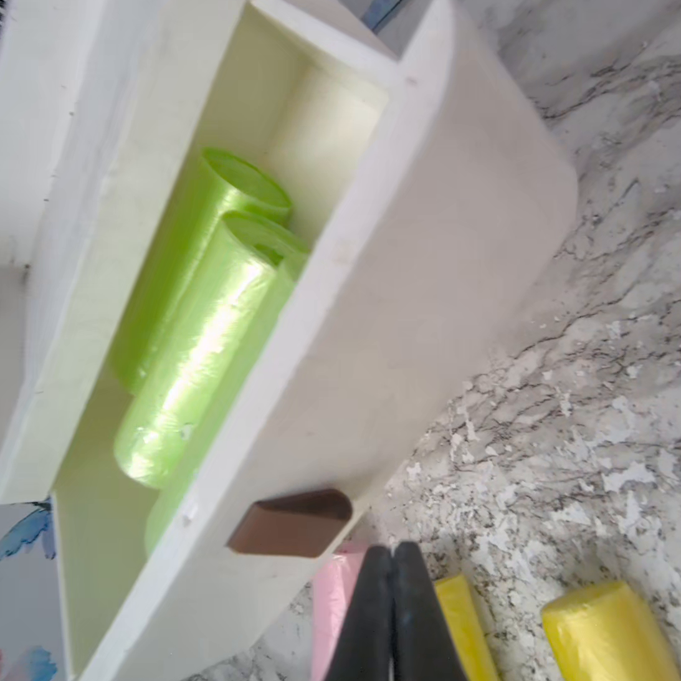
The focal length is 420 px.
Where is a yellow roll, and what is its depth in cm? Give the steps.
Location: (608, 641)
Endpoints: (563, 675), (664, 637)
Apparent size = sqrt((664 - 563)^2 + (675 - 637)^2) = 108 px
Real size ≈ 5.3 cm
Distance = focal length * real size / apparent size = 420 * 5.3 / 108 = 20.6 cm
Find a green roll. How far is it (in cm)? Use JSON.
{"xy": [255, 257], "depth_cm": 16.0}
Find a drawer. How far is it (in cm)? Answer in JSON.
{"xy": [412, 156], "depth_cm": 7.9}
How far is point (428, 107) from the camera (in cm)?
7.7
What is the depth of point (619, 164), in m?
0.271
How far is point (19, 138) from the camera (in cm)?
26.1
